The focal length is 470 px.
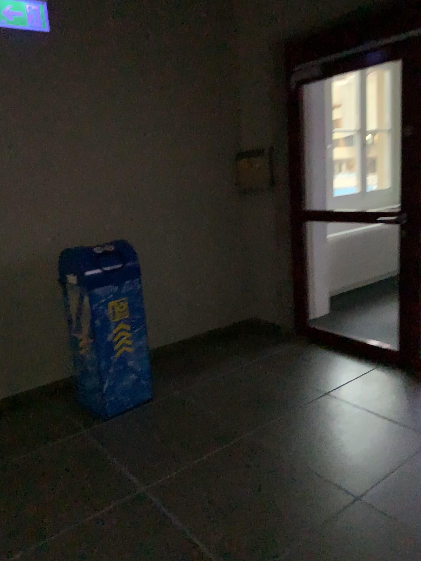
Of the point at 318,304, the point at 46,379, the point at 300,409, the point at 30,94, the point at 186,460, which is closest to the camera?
the point at 186,460

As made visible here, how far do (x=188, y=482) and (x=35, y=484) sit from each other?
78cm

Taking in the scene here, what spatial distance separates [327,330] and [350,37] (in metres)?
2.22

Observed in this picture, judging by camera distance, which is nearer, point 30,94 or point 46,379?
point 30,94

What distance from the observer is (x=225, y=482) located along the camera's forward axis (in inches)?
87.8

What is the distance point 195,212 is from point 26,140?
1457 millimetres

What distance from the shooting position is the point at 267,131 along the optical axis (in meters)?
4.02

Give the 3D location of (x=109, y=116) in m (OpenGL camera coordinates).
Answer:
(-0.73, 1.15, -3.39)

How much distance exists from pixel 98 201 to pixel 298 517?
2450 millimetres

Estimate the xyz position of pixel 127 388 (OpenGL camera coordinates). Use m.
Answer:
(-0.52, -0.72, -2.96)

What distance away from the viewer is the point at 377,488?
2.09 meters

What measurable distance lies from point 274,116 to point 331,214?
1032 millimetres

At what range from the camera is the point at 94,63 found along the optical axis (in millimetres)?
3271

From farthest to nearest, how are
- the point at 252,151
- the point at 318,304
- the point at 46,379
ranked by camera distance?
the point at 318,304, the point at 252,151, the point at 46,379

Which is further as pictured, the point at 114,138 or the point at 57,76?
the point at 114,138

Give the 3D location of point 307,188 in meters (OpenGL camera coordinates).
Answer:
(0.86, 0.76, -4.13)

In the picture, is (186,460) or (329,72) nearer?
(186,460)

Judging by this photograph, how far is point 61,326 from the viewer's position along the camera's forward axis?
11.1 ft

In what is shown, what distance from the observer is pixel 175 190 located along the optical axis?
12.5ft

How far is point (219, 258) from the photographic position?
4188 mm

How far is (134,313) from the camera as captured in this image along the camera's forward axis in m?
2.93

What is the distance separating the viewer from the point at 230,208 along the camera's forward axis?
4.20 meters

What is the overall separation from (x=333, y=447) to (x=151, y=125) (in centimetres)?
262
